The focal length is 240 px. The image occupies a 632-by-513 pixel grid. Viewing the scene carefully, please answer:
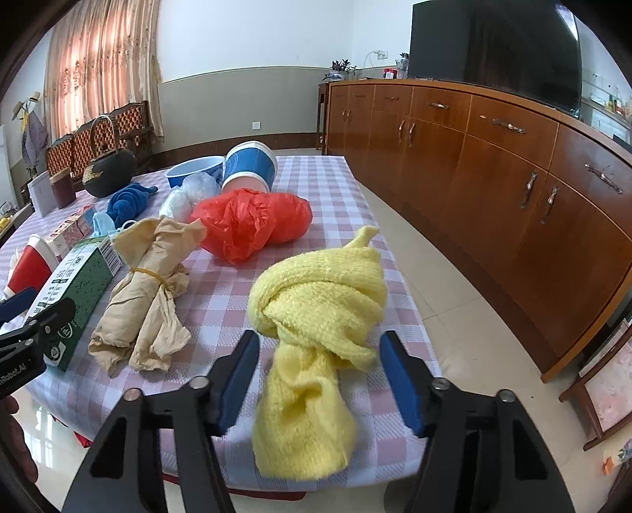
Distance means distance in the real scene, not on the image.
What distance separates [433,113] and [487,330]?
3.014 ft

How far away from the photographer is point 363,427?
99mm

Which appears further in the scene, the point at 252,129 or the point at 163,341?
the point at 252,129

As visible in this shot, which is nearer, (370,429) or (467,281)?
(370,429)

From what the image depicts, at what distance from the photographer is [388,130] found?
116.3 centimetres

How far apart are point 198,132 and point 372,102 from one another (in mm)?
1827

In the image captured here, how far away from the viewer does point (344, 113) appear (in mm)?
1585

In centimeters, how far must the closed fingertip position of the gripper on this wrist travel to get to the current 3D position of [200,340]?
7.5

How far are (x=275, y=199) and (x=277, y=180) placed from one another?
0.19 meters

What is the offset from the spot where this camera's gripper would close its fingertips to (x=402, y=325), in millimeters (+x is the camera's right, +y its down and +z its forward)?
(54, -1, 21)

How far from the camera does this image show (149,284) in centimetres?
12.8

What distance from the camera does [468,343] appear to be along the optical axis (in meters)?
0.65

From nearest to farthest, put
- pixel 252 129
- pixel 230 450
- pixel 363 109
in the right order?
pixel 230 450 < pixel 363 109 < pixel 252 129

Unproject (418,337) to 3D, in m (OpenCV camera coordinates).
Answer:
(0.064, 0.042, 0.143)

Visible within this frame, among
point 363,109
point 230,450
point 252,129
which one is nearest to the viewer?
point 230,450

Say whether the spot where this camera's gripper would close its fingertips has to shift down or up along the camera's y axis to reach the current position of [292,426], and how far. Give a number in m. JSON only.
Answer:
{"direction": "down", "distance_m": 0.026}

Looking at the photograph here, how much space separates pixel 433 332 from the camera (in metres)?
0.69

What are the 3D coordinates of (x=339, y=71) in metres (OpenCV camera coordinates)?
(0.200, -1.974, 1.782)

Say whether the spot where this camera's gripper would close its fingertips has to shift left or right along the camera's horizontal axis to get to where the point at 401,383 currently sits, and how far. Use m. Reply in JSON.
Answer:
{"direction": "right", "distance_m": 0.031}

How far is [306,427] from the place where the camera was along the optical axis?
0.08 meters

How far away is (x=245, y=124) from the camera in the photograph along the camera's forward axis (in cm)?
212.4

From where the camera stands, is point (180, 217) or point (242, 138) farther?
point (242, 138)

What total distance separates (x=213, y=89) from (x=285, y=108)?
80.3cm

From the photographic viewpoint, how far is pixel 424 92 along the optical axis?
81.1cm

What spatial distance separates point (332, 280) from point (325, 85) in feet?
8.00

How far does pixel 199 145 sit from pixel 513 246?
8.987 feet

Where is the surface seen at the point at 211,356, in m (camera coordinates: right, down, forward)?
(-0.063, 0.050, 0.127)
